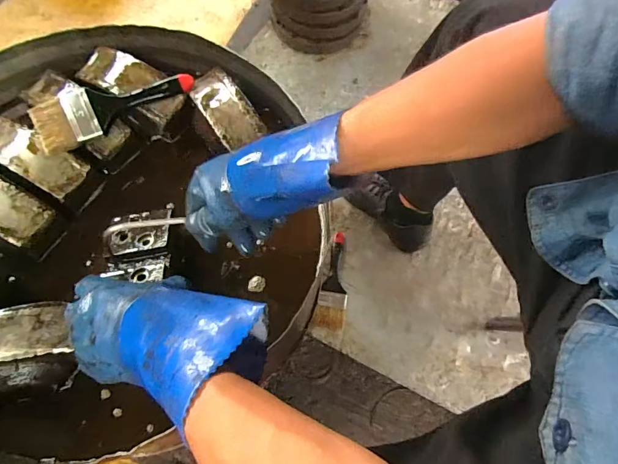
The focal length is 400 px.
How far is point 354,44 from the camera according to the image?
3.685ft

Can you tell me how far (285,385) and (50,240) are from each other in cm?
46.9

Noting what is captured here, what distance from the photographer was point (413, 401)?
0.76 metres

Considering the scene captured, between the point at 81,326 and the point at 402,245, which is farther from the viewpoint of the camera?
the point at 402,245

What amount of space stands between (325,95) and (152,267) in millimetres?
778

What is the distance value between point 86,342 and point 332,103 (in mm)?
869

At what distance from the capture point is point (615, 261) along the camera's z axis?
0.817 feet

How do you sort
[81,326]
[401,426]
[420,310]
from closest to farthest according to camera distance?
[81,326] < [401,426] < [420,310]

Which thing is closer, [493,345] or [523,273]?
[523,273]

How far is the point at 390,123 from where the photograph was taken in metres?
0.31

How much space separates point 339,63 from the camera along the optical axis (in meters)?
1.11

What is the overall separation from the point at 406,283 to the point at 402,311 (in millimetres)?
62

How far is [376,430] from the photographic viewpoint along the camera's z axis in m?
0.74

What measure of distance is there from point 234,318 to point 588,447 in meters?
0.24

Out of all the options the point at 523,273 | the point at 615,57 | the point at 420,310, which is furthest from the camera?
the point at 420,310

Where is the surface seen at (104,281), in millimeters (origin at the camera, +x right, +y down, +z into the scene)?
(-197, 48, 382)

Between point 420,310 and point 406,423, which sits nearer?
point 406,423

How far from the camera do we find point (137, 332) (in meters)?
0.34

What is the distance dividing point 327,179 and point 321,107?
819 mm

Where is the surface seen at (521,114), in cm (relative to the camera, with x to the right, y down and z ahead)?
(16.2, -8.9, 30.1)

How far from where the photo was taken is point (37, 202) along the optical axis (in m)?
0.50

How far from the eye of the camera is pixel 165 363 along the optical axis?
0.30 m

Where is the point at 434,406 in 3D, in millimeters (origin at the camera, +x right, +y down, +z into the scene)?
(241, 337, 765)
